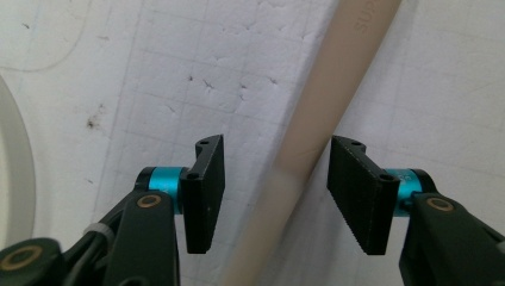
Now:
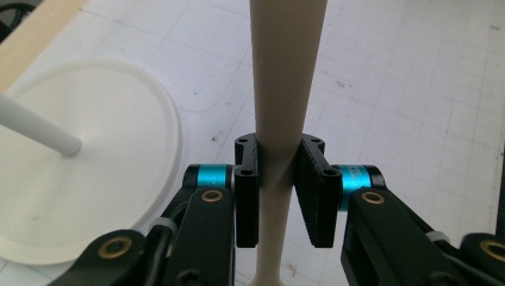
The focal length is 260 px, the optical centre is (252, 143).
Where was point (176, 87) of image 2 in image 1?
out of view
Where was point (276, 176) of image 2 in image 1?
moved
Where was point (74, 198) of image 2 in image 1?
out of view
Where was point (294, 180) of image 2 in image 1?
on the gripper
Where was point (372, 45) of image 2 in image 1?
out of view
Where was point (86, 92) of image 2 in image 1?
out of view
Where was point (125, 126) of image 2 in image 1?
out of view
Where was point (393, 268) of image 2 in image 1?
on the gripper
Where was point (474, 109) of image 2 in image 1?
out of view
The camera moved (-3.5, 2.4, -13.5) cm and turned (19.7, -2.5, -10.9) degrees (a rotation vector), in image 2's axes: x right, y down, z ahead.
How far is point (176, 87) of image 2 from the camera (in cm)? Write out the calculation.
Match in image 1: out of view, so can't triangulate
Depth by eye ≈ 28.5 cm
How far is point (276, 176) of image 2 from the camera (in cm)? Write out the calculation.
Match in image 1: it moved, so can't triangulate
Depth by eye ≈ 10.5 cm
